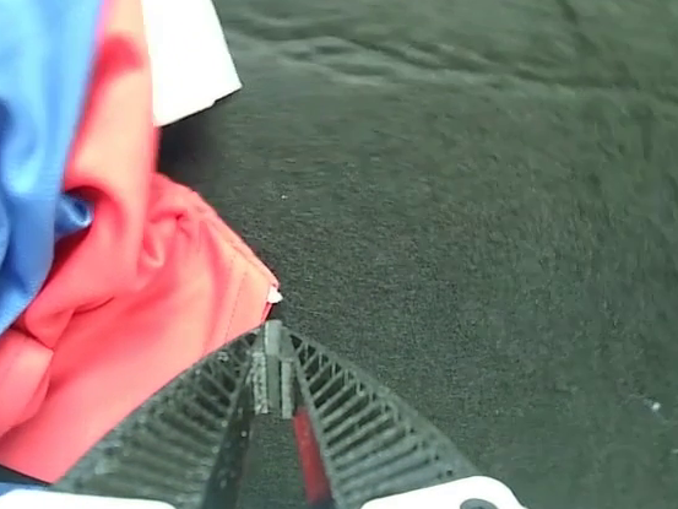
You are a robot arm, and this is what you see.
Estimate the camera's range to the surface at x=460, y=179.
I'd say 7.7 inches.
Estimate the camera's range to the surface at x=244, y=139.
The camera is 7.5 inches from the surface at x=244, y=139.
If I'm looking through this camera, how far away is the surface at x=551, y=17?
About 7.4 inches.
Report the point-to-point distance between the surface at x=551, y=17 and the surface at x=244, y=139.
Just about 4.4 inches.
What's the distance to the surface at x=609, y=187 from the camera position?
Depth: 7.8 inches.
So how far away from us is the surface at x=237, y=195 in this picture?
Close to 7.7 inches.
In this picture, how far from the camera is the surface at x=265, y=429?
I'd say 8.4 inches.
